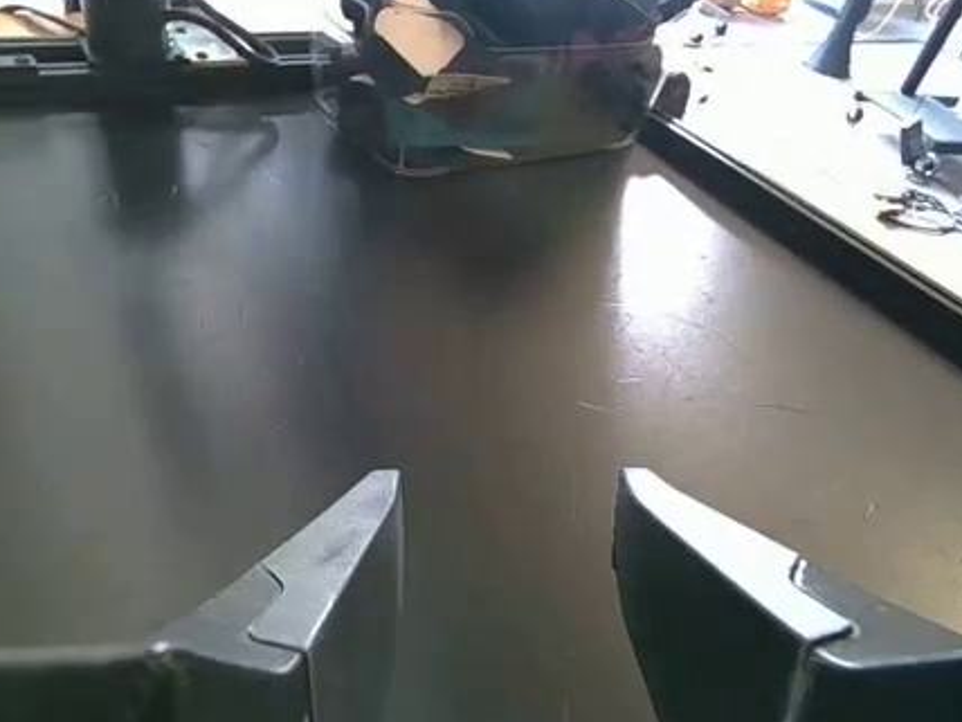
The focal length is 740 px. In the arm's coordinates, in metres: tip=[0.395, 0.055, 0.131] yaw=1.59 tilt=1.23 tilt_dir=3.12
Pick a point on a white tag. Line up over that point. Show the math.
White tag: at (414, 34)
Spot straight below the gripper: below the image
Offset right in the image ≈ -0.024 m
Offset up in the image ≈ 0.399 m
Image right, in the arm's axes = (cos(yaw), sin(yaw)) = (cos(1.59), sin(1.59)) = (-0.019, 1.000)
Image up, in the arm's axes = (-sin(yaw), cos(yaw)) = (-1.000, -0.019)
Move = offset right × image right + offset up × image up = -0.024 × (-0.019, 1.000) + 0.399 × (-1.000, -0.019) = (-0.399, -0.032) m
Target = tip + move = (0.395, 0.055) + (-0.399, -0.032) = (-0.004, 0.023) m
Distance to move = √((-0.399)² + (-0.032)²) = 0.400 m
Lined up to begin with (within 0.02 m)? 0.400 ≥ 0.02, so no
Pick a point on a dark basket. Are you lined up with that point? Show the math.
Dark basket: at (488, 70)
Spot straight below the gripper: below the image
Offset right in the image ≈ 0.024 m
Offset up in the image ≈ 0.409 m
Image right, in the arm's axes = (cos(yaw), sin(yaw)) = (cos(1.59), sin(1.59)) = (-0.019, 1.000)
Image up, in the arm's axes = (-sin(yaw), cos(yaw)) = (-1.000, -0.019)
Move = offset right × image right + offset up × image up = 0.024 × (-0.019, 1.000) + 0.409 × (-1.000, -0.019) = (-0.409, 0.016) m
Target = tip + move = (0.395, 0.055) + (-0.409, 0.016) = (-0.014, 0.071) m
Distance to move = √((-0.409)² + 0.016²) = 0.409 m
Lined up (within 0.02 m)? 0.409 ≥ 0.02, so no
